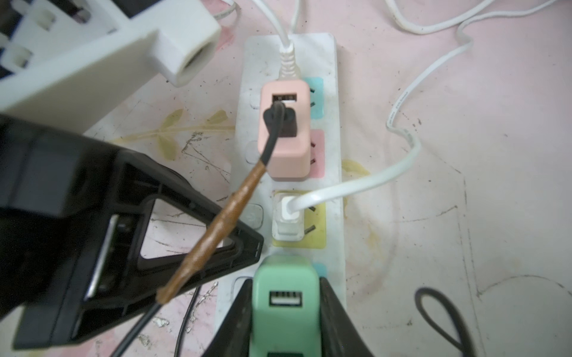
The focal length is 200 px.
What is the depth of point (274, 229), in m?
0.124
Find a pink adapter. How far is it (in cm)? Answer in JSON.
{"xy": [289, 165], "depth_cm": 10.6}
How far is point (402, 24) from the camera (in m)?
0.194
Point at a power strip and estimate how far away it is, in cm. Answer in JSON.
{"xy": [320, 246], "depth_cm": 12.5}
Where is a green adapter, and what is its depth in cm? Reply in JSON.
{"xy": [284, 335], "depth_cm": 7.5}
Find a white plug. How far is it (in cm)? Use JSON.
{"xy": [287, 231], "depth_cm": 11.8}
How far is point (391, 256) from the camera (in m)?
0.145
